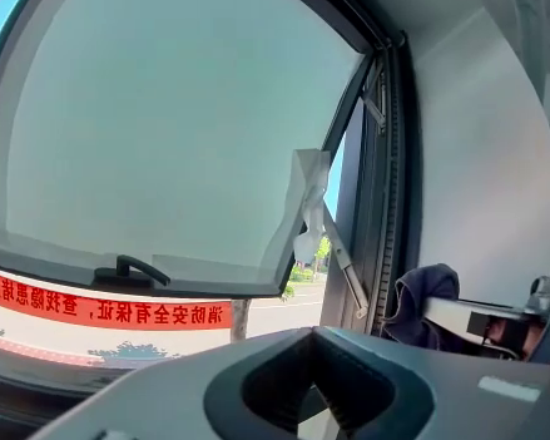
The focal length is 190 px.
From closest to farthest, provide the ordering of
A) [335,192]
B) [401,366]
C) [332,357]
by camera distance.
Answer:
[401,366] → [332,357] → [335,192]

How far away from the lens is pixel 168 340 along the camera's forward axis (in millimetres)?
3261

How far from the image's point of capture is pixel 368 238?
0.346 metres

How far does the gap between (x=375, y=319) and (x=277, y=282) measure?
0.310m

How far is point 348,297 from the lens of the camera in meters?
0.370

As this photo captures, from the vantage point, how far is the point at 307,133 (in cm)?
46.5

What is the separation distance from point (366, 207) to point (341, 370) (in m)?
0.366

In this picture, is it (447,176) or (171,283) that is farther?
(171,283)

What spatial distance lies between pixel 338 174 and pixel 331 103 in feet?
0.665

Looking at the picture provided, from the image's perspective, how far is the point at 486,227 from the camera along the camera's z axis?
18.6 cm

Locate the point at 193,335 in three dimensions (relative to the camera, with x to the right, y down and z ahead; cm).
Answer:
(-175.7, 229.4, 343.9)

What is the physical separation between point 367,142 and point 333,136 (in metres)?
0.093

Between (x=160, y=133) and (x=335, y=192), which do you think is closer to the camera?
(x=160, y=133)

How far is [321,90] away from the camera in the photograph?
17.49 inches

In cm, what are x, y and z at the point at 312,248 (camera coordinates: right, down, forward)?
(8.6, 6.6, 42.5)

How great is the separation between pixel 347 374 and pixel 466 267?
0.307 m

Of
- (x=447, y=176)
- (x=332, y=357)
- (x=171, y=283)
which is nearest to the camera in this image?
(x=332, y=357)

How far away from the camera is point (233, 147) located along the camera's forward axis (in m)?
0.405

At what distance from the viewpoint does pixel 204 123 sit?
14.44 inches

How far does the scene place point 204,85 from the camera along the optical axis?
344 millimetres

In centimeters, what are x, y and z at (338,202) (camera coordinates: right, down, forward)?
(17.7, -5.2, 50.8)

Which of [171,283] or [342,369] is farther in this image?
[171,283]

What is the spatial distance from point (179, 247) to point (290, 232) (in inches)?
10.38
